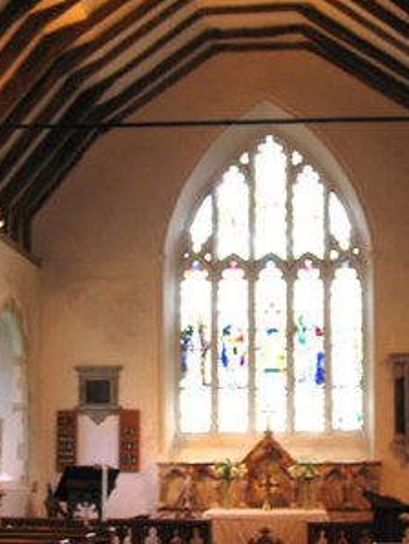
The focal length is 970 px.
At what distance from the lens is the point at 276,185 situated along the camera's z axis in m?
13.9

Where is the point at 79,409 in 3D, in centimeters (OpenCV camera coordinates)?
(-169, 187, 1309)

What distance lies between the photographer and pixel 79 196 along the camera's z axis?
44.8 feet

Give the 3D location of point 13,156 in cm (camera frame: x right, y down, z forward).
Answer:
(-218, -131, 1148)

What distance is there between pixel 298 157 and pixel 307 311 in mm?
2192

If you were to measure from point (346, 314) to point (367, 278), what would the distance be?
61 centimetres

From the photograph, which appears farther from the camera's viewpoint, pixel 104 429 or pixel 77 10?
pixel 104 429

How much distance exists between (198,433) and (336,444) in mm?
1933

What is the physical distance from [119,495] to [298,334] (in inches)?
131

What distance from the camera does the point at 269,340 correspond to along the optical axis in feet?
44.4

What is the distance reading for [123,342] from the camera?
43.5 feet

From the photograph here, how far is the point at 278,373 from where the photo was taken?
1341 cm

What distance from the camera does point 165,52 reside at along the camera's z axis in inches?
506

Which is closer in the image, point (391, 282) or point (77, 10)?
point (77, 10)

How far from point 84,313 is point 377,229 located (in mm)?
4151

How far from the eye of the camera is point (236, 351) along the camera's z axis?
1359cm

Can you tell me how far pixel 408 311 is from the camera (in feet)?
42.1

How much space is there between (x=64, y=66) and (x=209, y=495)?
557 centimetres

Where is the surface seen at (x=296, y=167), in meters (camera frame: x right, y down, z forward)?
(1.32, -1.48, 13.92)

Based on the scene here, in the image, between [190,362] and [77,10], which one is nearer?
[77,10]

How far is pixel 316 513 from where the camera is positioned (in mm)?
10529
